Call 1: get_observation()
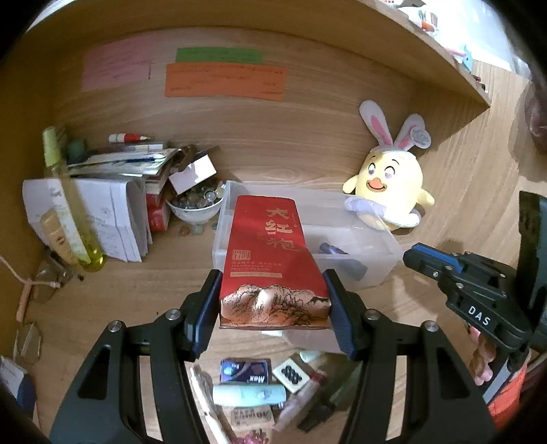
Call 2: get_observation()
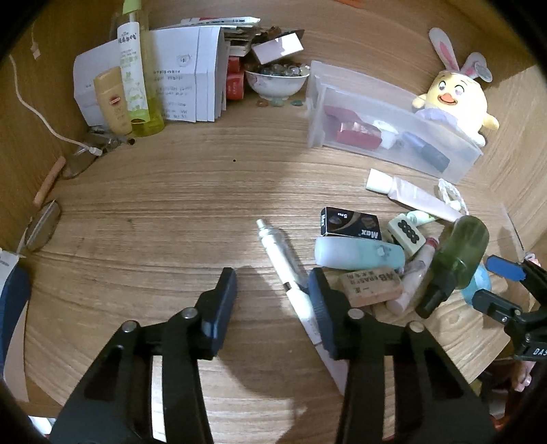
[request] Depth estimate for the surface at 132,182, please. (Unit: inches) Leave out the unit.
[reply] 6.9
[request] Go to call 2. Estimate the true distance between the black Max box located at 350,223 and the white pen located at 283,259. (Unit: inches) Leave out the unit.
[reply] 2.4
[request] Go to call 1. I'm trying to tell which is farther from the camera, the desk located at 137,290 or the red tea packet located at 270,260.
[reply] desk
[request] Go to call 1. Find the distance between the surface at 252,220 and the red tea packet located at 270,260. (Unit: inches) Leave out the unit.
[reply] 1.9
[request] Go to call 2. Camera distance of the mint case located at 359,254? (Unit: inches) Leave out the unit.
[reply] 5.2
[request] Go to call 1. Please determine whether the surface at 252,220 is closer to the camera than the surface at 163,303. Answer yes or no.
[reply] yes
